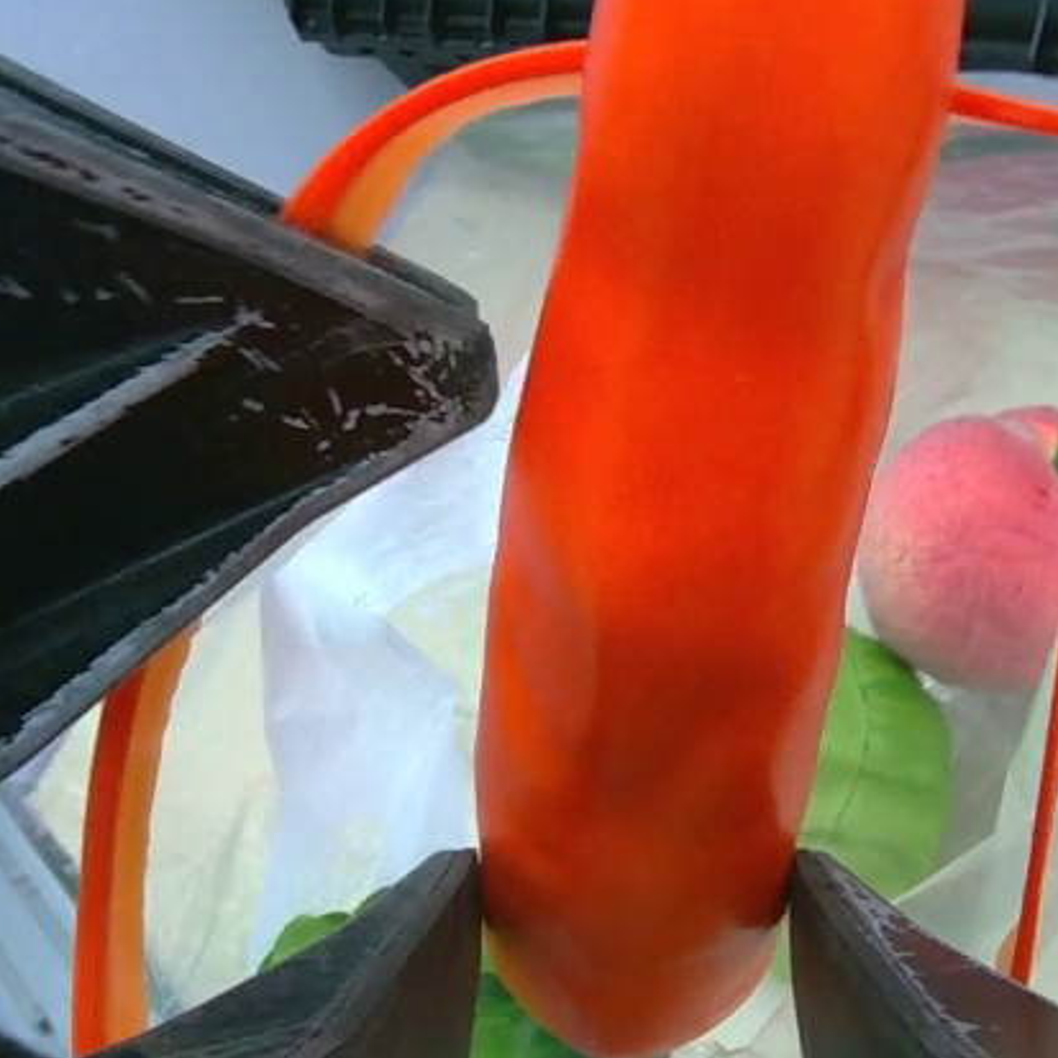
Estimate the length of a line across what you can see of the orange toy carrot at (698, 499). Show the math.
Actual span ≈ 3.3 cm
Endpoints: (510, 462), (857, 530)
Apparent span = √((857 − 510)² + (530 − 462)²) = 354 px
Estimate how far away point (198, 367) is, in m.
0.104
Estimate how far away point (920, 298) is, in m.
0.396
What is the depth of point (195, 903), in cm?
46.0
